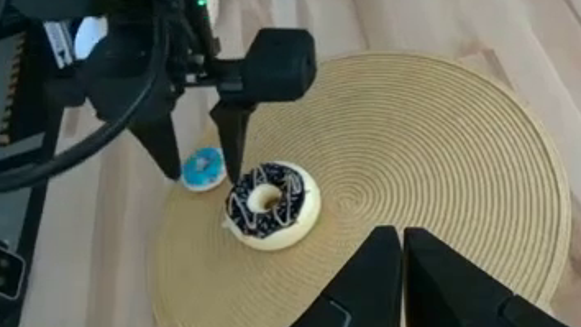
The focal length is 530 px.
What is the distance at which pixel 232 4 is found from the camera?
2.295 ft

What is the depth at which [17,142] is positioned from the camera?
6.790 ft

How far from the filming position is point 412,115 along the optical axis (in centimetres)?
49.7

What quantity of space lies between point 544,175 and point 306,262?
210 millimetres

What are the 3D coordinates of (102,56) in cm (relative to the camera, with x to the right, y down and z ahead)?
(-10.7, -6.2, 32.6)

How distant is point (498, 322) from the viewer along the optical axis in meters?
0.065

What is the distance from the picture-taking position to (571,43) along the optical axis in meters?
0.485

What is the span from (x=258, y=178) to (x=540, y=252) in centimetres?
24.3

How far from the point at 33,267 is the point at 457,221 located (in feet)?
1.335

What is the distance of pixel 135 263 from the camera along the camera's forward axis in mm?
511

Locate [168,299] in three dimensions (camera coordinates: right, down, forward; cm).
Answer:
(-10.3, 11.7, 47.4)

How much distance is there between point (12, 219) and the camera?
183.0 cm

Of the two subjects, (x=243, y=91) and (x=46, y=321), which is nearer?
(x=243, y=91)

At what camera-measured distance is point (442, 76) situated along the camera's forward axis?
0.512 meters

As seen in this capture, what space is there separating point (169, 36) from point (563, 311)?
32.1cm

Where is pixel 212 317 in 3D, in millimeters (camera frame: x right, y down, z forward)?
(-62, 126, 448)

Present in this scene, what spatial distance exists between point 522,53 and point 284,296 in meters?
0.323

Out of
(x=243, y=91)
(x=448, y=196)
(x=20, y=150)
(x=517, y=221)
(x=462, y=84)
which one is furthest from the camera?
(x=20, y=150)

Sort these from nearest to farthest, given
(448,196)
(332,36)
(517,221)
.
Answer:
(517,221) → (448,196) → (332,36)

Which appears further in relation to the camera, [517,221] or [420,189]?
[420,189]

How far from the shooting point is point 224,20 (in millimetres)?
684

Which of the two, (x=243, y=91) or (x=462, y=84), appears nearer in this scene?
(x=243, y=91)

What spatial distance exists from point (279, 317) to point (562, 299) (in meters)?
0.214
